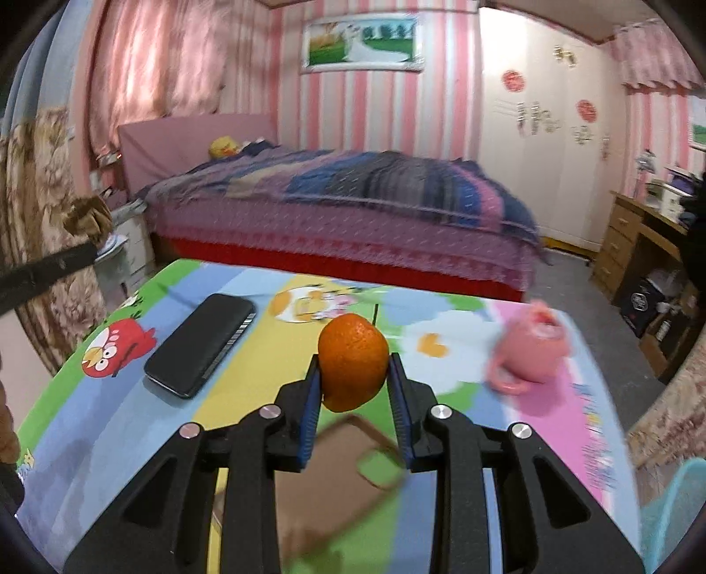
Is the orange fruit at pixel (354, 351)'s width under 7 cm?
Yep.
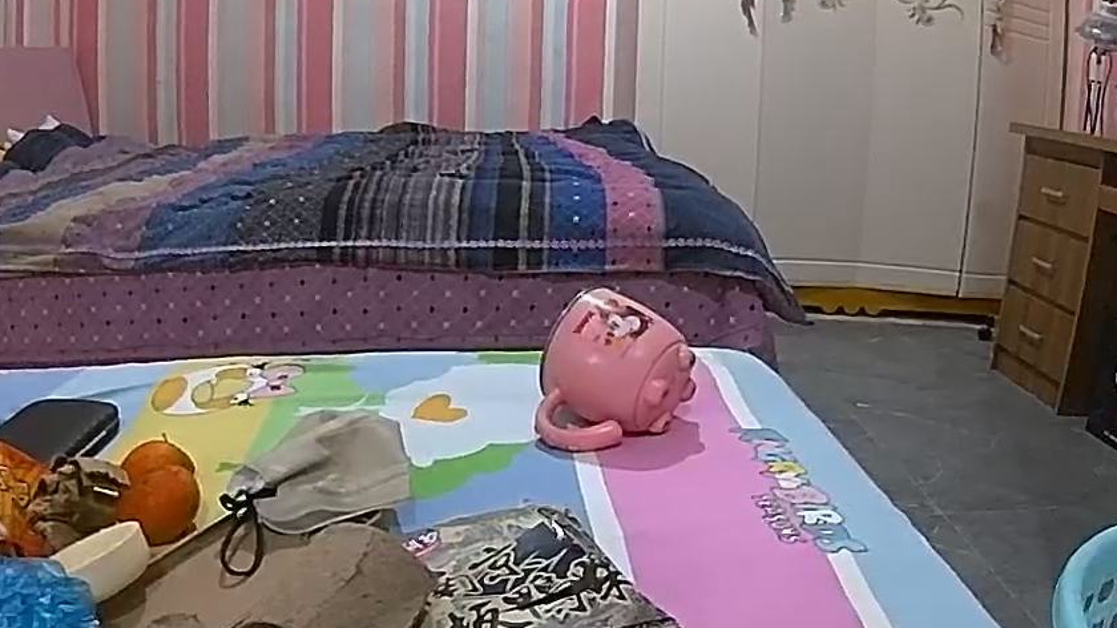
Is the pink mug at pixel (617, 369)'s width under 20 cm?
Yep.
